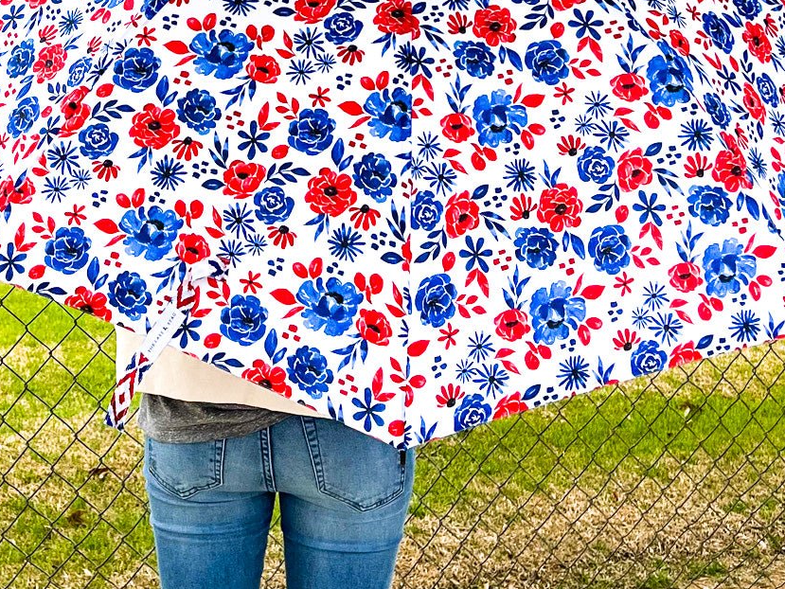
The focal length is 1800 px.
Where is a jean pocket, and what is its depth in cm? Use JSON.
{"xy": [353, 465], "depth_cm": 242.8}
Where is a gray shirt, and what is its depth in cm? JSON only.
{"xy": [200, 419], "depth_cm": 242.7}
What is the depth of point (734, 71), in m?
2.361
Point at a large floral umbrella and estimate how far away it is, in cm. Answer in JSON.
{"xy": [382, 81], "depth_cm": 220.8}
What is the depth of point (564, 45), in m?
2.258
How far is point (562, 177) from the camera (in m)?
2.200
